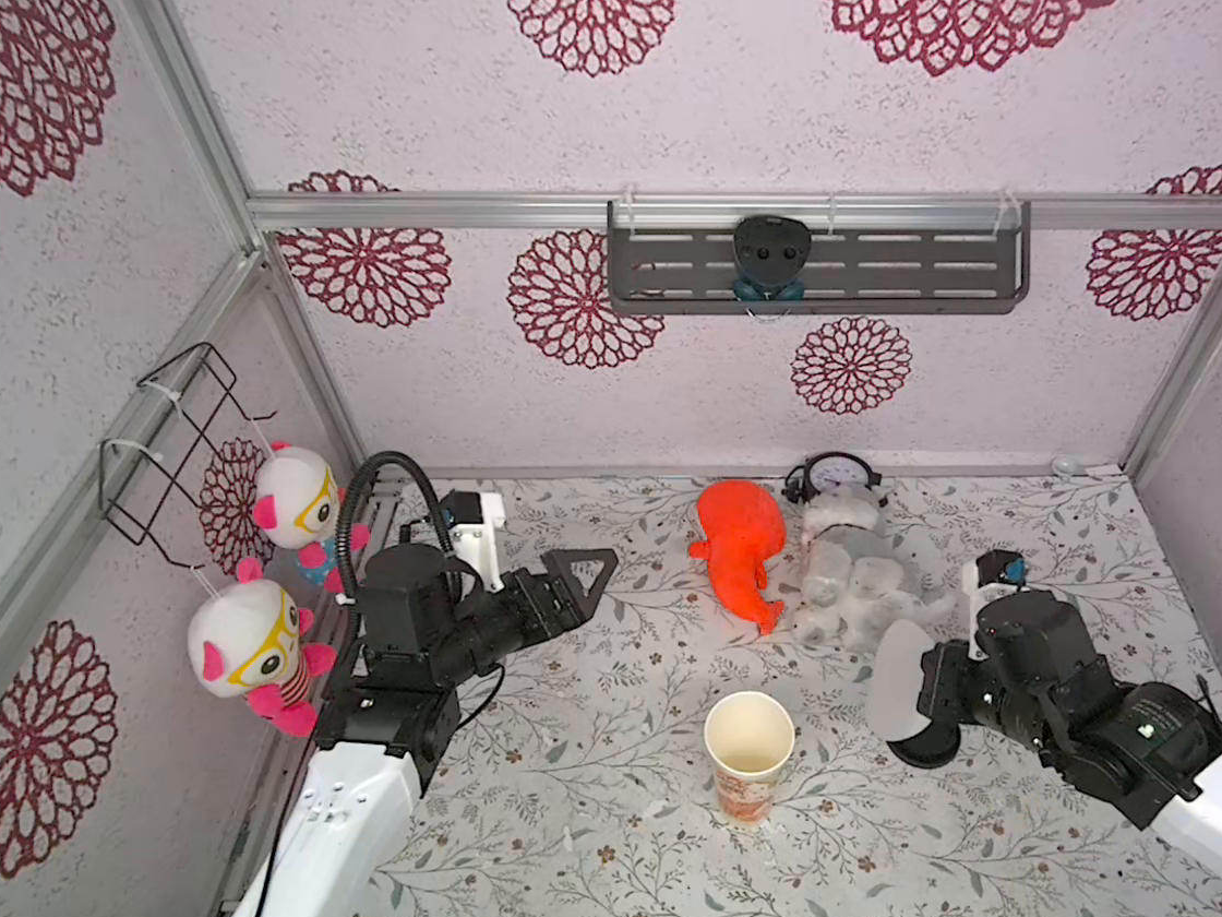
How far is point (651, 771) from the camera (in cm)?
93.6
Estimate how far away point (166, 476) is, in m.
0.776
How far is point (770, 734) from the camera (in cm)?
78.2
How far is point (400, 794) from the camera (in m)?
0.541
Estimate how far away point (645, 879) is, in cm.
85.8
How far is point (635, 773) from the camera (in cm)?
93.6
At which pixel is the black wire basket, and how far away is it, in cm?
(156, 475), 76.9 cm
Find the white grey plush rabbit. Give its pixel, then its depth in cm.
(855, 590), 96.9 cm
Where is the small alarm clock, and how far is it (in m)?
(822, 471), 1.216 m
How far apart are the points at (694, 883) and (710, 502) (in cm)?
48.5
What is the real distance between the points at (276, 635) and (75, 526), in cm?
20.5
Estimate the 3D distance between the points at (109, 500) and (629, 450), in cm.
68.6
